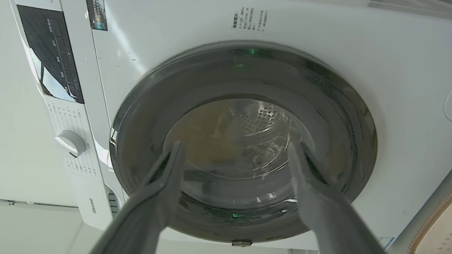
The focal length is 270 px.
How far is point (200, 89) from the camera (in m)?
0.40
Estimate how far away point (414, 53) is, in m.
0.39
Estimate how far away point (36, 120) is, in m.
1.13
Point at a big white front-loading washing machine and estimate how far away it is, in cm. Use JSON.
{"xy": [236, 60], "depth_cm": 35.6}
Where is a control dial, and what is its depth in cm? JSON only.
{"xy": [69, 139], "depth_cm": 50.0}
